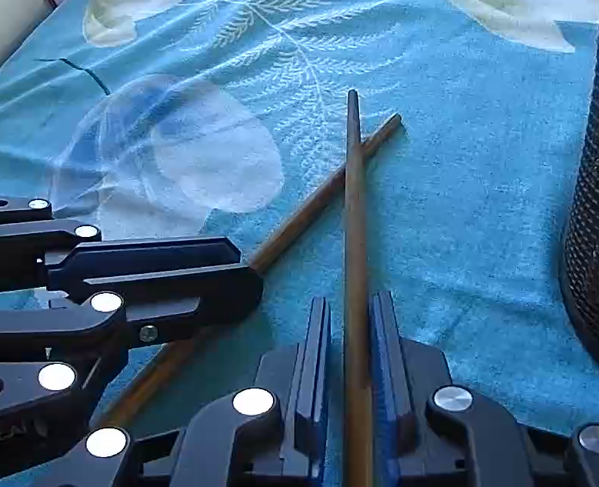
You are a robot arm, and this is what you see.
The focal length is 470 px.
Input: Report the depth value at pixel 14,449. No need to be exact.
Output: ~0.07 m
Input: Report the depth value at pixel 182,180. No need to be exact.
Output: ~0.19 m
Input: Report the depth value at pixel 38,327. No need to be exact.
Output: ~0.09 m
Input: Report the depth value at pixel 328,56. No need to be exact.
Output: ~0.20 m
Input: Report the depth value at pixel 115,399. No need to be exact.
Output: ~0.14 m
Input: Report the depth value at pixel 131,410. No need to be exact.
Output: ~0.14 m
